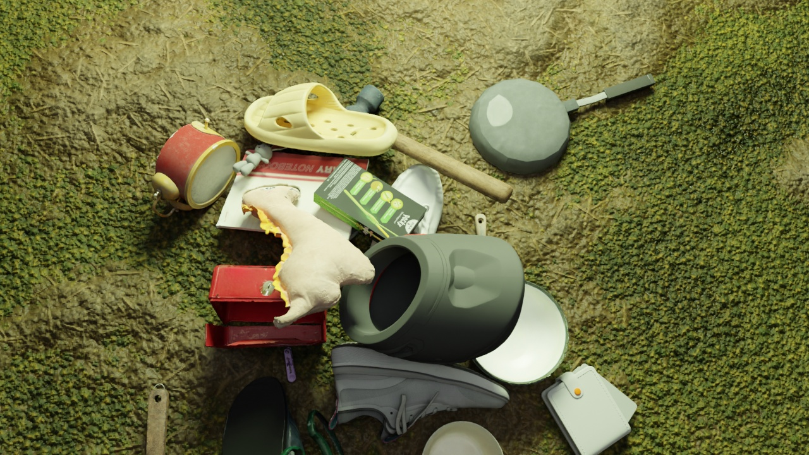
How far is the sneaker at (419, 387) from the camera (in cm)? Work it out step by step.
Opposite edges: (331, 361), (508, 400)
Physical span across the view ≈ 25.7 cm
Span in the image = √((508 − 331)² + (400 − 361)²) = 181 px
Focal length ≈ 580 px
Depth = focal length × physical span ÷ span in the image = 580 × 25.7 ÷ 181 = 82.4 cm
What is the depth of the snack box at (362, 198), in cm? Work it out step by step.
Opposite edges: (326, 178), (410, 232)
Physical span across the view ≈ 14.8 cm
Span in the image = √((410 − 326)² + (232 − 178)²) = 100 px
Depth = focal length × physical span ÷ span in the image = 580 × 14.8 ÷ 100 = 85.8 cm
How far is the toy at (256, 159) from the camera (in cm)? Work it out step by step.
Opposite edges: (240, 173), (282, 147)
Physical span across the view ≈ 7.9 cm
Span in the image = √((282 − 240)² + (173 − 147)²) = 49 px
Depth = focal length × physical span ÷ span in the image = 580 × 7.9 ÷ 49 = 93.5 cm
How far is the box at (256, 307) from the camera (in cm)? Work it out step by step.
Opposite edges: (205, 324), (326, 324)
Physical span across the view ≈ 17.1 cm
Span in the image = 326 − 205 = 121 px
Depth = focal length × physical span ÷ span in the image = 580 × 17.1 ÷ 121 = 82.0 cm
